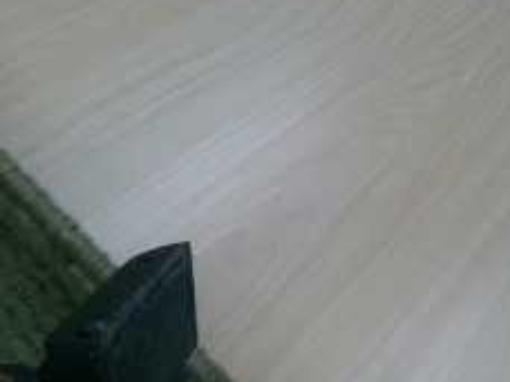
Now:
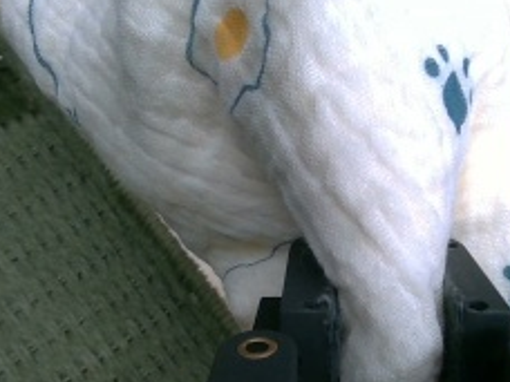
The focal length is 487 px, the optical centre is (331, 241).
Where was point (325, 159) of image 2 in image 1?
out of view
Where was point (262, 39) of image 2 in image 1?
out of view
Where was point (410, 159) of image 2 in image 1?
out of view
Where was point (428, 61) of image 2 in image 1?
out of view
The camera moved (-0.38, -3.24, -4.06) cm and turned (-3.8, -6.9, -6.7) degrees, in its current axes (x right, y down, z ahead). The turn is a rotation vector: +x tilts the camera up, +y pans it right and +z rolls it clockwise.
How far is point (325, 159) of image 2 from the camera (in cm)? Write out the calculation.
In image 1: out of view, so can't triangulate
Estimated depth: about 7.6 cm
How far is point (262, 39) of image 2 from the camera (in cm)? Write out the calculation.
In image 1: out of view, so can't triangulate
Estimated depth: about 7.6 cm
